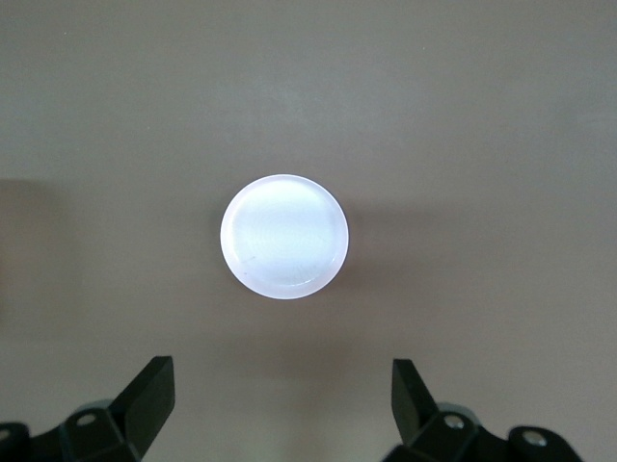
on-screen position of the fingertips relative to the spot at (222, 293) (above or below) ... Below
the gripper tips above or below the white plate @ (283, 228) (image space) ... Below
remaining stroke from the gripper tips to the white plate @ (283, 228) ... 16 in
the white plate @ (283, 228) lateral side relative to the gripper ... Left
